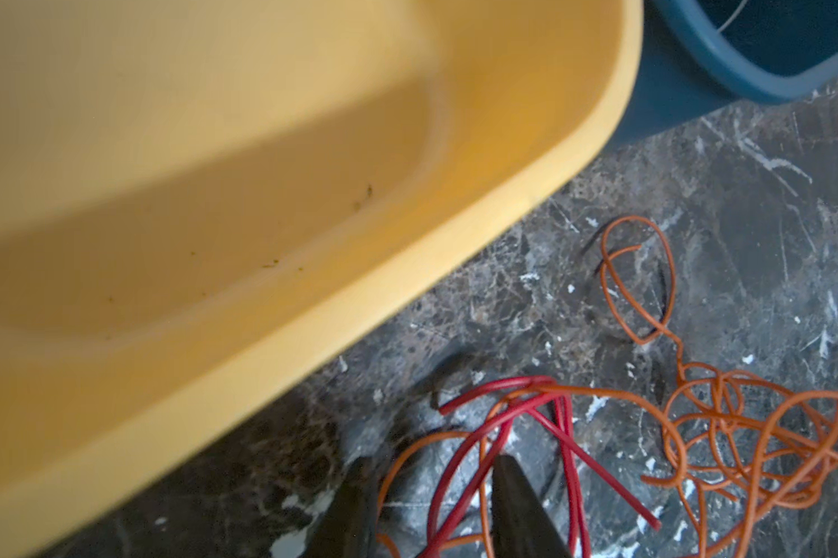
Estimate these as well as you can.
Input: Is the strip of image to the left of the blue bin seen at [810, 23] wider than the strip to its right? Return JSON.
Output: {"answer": "yes"}
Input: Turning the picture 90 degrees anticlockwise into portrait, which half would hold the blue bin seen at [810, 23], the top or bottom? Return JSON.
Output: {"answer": "top"}
